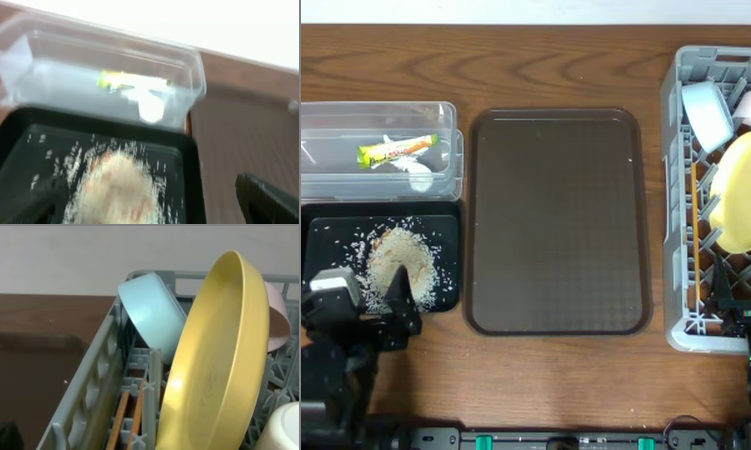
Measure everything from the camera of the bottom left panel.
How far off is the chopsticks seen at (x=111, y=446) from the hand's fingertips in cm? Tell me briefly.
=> That's about 19.1 cm.
